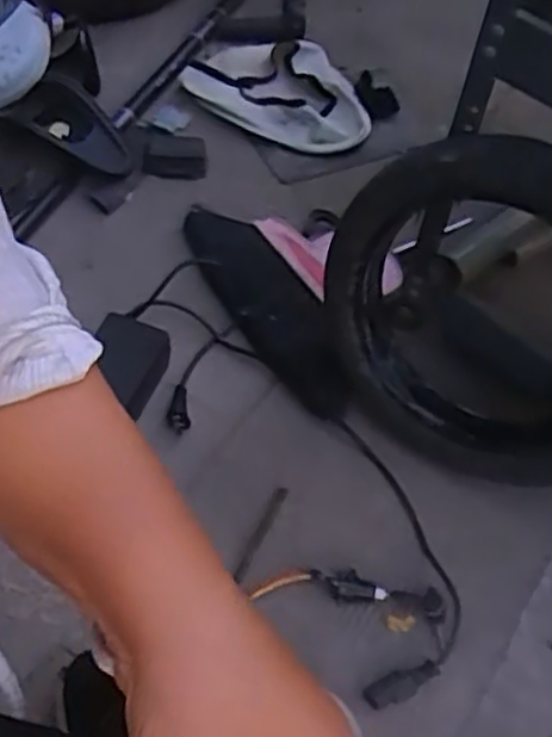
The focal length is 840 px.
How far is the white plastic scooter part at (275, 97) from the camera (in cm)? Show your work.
Endpoints: (192, 61), (371, 133)
True size ~ 29.8 cm
Size in the image = sqrt((371 - 192)**2 + (133 - 61)**2) = 193 px
Depth = focal length * true size / size in the image = 840 * 29.8 / 193 = 129.7 cm
